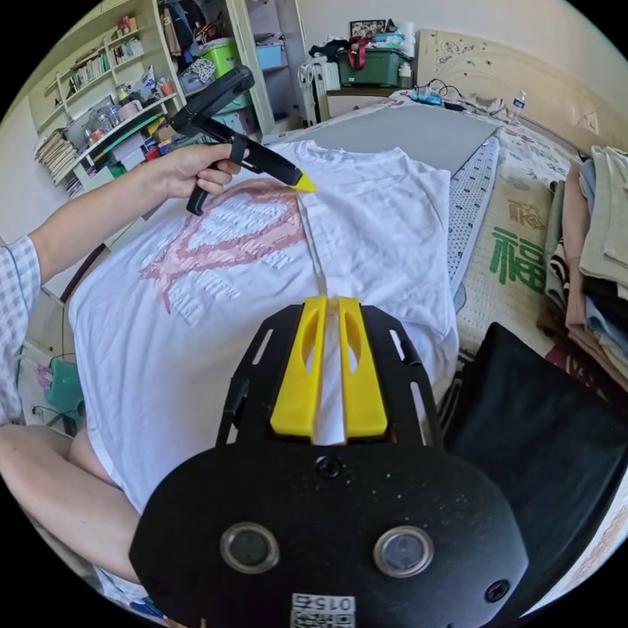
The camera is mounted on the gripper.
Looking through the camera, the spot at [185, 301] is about 12 in away.
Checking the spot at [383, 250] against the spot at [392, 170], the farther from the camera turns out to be the spot at [392, 170].
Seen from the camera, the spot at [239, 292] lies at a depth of 12 in.
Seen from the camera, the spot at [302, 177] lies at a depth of 14 in.
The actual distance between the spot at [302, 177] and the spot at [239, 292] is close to 10 in.
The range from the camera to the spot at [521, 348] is 6 in.
